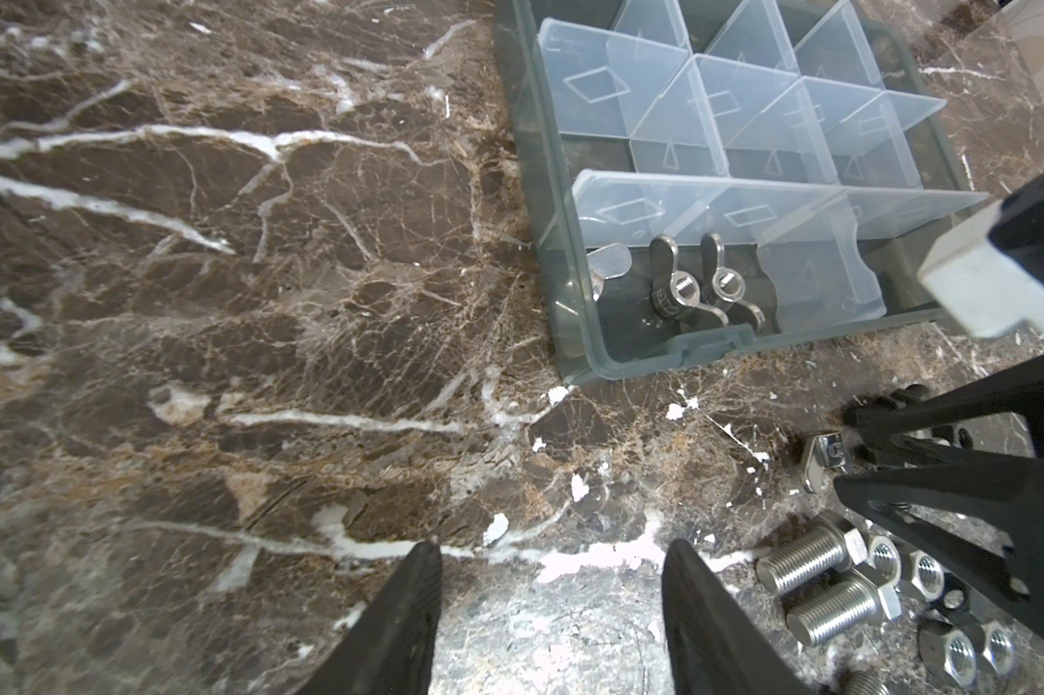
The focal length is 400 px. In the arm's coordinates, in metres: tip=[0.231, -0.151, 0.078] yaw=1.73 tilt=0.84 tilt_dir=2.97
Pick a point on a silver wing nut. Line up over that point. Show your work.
Silver wing nut: pixel (826, 461)
Going straight down, the gripper lands at: (488, 529)
Offset right in the image ~ 0.178 m
Offset up in the image ~ 0.024 m
Image right, in the arm's axes = (cos(yaw), sin(yaw)) = (cos(1.73), sin(1.73)) = (-0.159, 0.987)
Image up, in the arm's axes = (-sin(yaw), cos(yaw)) = (-0.987, -0.159)
Move = offset right * image right + offset up * image up = 0.178 * (-0.159, 0.987) + 0.024 * (-0.987, -0.159) = (-0.052, 0.172) m
New position = tip + move = (0.231, -0.151) + (-0.052, 0.172) = (0.179, 0.021) m
Length of the move = sqrt((-0.052)**2 + 0.172**2) = 0.180 m
Lined up already (within 0.02 m)? 0.180 >= 0.02, so no
